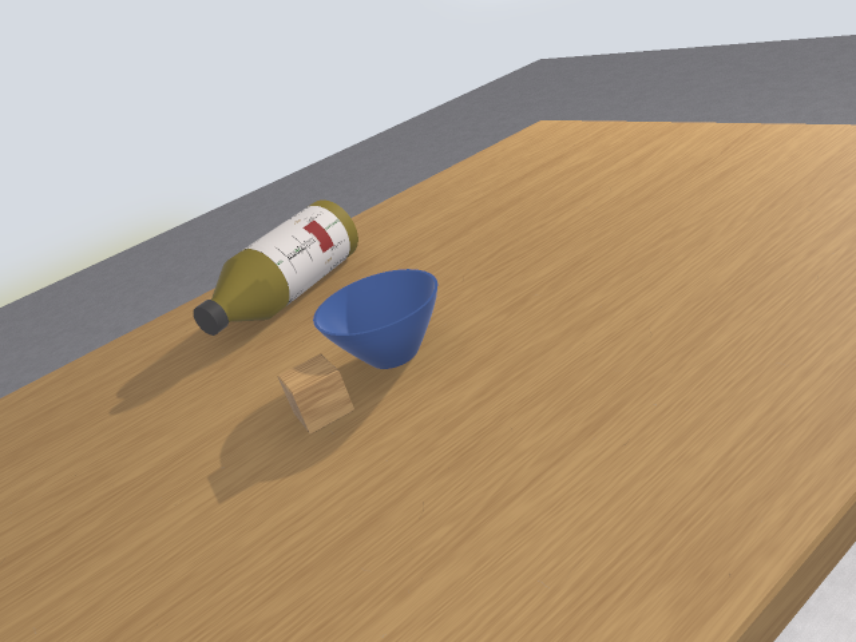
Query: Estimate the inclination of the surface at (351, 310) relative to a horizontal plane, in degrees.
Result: 60°.
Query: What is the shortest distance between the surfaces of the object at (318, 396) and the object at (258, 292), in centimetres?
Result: 15 cm.
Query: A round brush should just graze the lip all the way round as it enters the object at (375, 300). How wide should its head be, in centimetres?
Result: 9 cm.
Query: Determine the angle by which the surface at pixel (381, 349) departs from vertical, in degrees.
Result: 31°.
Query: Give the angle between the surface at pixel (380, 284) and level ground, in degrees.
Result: 65°.
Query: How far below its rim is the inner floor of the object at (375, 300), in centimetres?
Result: 4 cm.
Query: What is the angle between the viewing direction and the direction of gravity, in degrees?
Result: 63°.
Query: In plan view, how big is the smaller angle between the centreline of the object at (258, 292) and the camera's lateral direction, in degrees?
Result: 58°.
